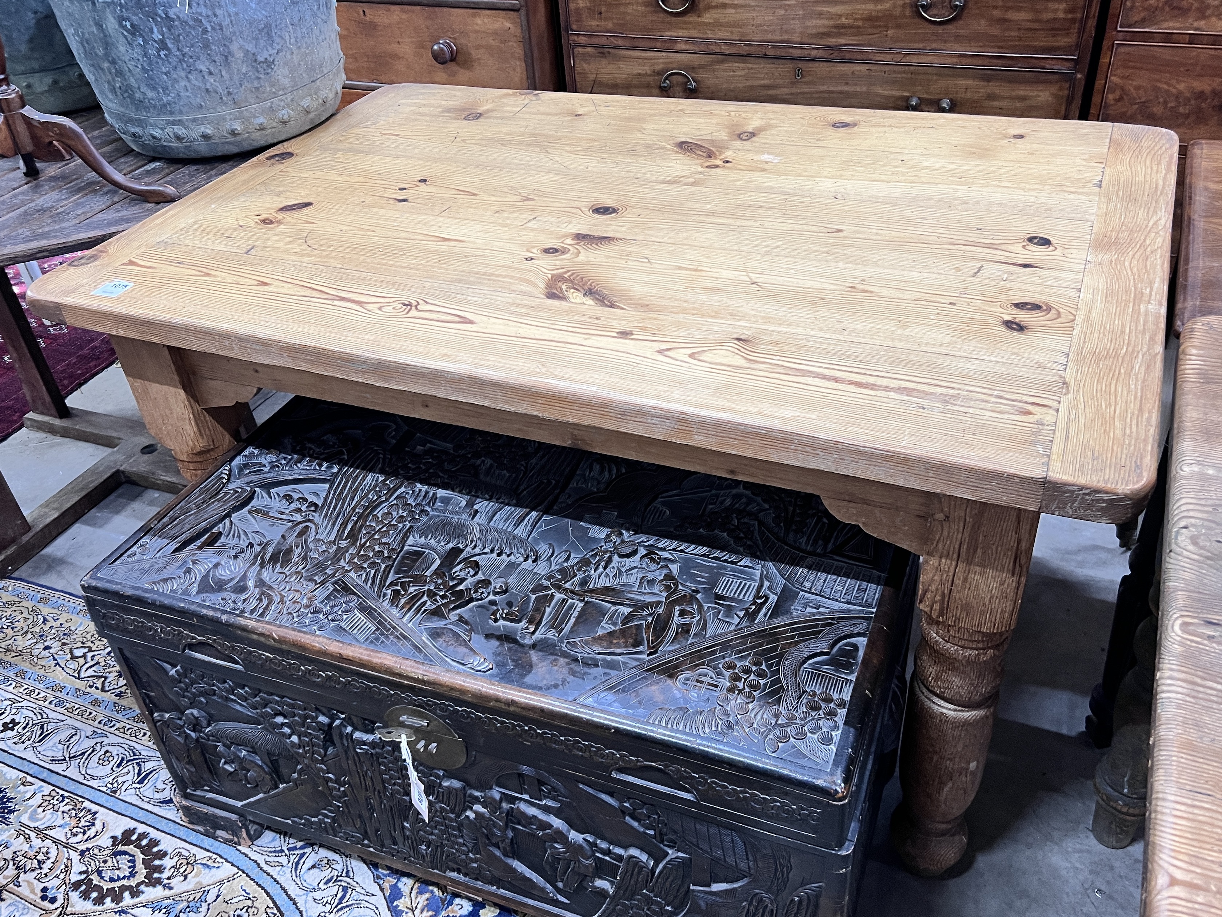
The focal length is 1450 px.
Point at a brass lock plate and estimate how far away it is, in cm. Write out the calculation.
Pixel: (424, 737)
Edges: (385, 714), (466, 762)
Size in pixels = √((466 - 385)² + (762 - 714)²) = 94 px
True size ≈ 11.1 cm
Depth = focal length · true size / size in pixels = 1450 · 11.1 / 94 = 171.2 cm
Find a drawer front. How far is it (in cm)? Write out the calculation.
Pixel: (822, 83)
Edges: (577, 68), (1068, 94)
Size in pixels = √((1068 - 577)² + (94 - 68)²) = 492 px
True size ≈ 95.5 cm
Depth = focal length · true size / size in pixels = 1450 · 95.5 / 492 = 281.5 cm
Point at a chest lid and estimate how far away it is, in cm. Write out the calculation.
Pixel: (536, 576)
Edges: (176, 503), (866, 643)
Size in pixels = √((866 - 176)² + (643 - 503)²) = 704 px
True size ≈ 85.3 cm
Depth = focal length · true size / size in pixels = 1450 · 85.3 / 704 = 175.7 cm
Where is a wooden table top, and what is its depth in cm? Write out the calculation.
Pixel: (698, 282)
Edges: (48, 274), (1160, 317)
Size in pixels = √((1160 - 48)² + (317 - 274)²) = 1113 px
True size ≈ 131.9 cm
Depth = focal length · true size / size in pixels = 1450 · 131.9 / 1113 = 171.8 cm
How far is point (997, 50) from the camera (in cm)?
263.3
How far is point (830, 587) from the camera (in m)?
1.707
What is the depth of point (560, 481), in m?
1.902
